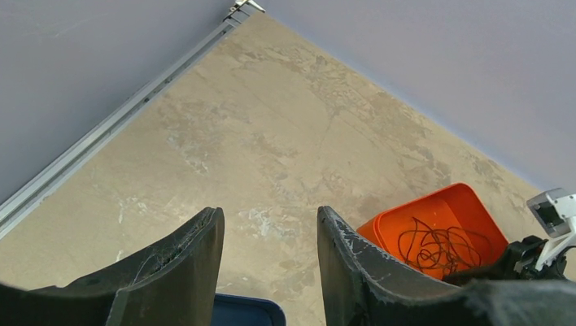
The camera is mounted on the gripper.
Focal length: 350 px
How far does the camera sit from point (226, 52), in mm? Roughly 565 mm.
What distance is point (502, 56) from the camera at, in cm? Roughly 51.3 cm.
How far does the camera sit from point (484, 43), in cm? Roughly 51.3 cm.
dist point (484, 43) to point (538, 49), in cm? Roughly 7.0 cm.
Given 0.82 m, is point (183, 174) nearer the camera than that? Yes.
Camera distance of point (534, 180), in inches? Roughly 24.9 in.
